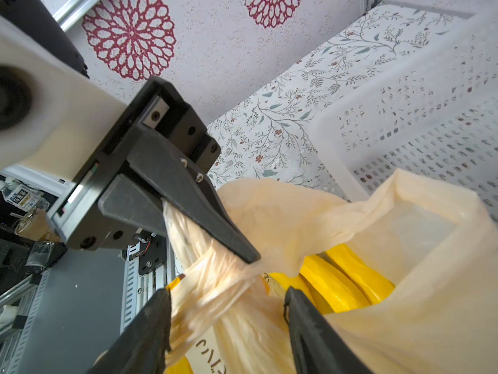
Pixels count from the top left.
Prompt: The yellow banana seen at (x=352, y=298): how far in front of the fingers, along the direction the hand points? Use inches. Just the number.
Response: 2.9

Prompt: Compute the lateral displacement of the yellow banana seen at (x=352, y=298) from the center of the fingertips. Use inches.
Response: right: 4.7

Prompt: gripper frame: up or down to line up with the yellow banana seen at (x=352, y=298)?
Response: down

